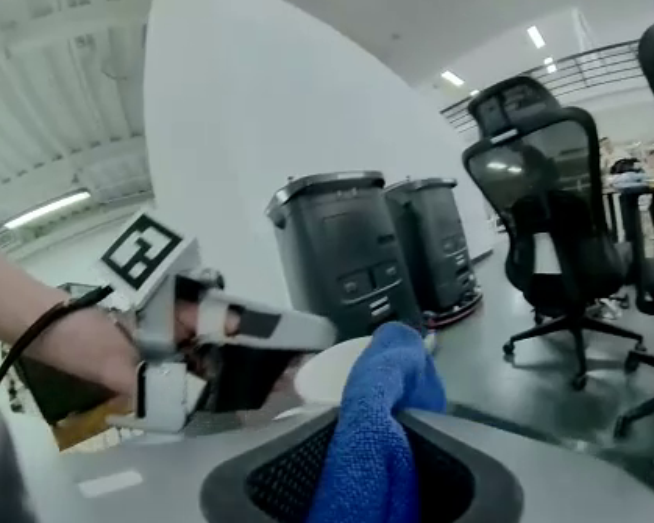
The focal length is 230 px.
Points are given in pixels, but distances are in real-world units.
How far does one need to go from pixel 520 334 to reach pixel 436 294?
2.027 ft

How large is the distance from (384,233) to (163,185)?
2.846 feet

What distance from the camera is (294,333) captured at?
17.4 cm

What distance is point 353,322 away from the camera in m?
0.973

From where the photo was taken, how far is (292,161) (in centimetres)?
164.7

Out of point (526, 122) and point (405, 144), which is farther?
point (405, 144)

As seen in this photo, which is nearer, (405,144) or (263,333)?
(263,333)

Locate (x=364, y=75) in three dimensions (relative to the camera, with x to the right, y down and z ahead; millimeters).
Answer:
(323, -2025, 2242)

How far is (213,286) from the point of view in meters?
0.179

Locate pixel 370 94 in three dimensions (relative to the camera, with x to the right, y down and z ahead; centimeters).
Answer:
(39.0, -176.0, 222.0)

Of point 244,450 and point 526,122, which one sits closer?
point 244,450

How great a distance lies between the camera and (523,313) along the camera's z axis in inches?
46.16

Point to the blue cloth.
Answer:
(395, 384)

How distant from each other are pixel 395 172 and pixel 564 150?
181.3 cm

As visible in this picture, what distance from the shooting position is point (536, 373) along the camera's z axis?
67.4cm

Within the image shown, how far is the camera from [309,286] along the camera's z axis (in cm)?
101.1

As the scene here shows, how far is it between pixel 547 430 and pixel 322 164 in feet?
6.511

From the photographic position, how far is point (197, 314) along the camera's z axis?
165 millimetres
